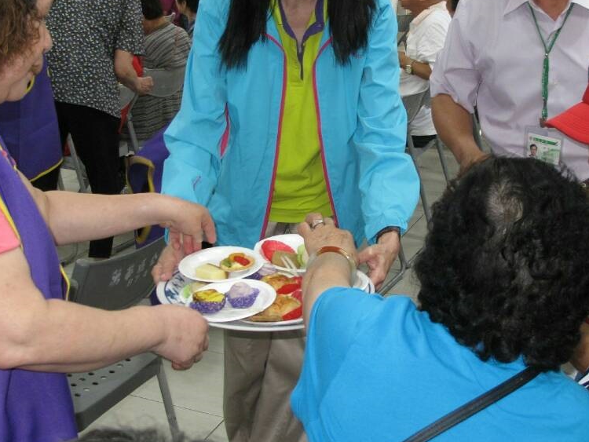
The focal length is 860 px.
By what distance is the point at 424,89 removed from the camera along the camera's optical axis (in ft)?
16.1

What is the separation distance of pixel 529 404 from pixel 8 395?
2.23 feet

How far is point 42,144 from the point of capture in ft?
11.5

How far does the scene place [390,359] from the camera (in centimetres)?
106

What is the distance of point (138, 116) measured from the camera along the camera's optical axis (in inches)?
193

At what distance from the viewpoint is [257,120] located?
77.6 inches

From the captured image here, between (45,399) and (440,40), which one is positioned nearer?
(45,399)

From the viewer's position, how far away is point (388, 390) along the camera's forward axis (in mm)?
1032

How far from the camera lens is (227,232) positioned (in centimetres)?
214

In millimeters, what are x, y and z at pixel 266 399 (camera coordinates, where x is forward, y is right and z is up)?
(2241, -70, -455)

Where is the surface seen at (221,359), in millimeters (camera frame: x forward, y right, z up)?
(3549, -296, -559)

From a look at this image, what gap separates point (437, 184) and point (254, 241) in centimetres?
418

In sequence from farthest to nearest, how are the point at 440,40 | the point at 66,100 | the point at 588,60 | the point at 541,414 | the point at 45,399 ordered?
the point at 440,40, the point at 66,100, the point at 588,60, the point at 45,399, the point at 541,414

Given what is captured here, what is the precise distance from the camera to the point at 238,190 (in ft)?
6.74

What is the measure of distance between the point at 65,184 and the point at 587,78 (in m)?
4.32

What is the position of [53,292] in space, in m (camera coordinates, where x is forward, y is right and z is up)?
(1.24, -0.34, -0.10)

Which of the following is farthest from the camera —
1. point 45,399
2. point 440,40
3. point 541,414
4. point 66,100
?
point 440,40

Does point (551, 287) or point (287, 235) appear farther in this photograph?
point (287, 235)

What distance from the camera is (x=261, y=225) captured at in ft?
6.81

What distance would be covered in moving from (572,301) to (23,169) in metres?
2.86

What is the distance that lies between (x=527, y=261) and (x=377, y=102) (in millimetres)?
996

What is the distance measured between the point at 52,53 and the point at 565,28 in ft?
8.10

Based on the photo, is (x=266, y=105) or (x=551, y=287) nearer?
(x=551, y=287)
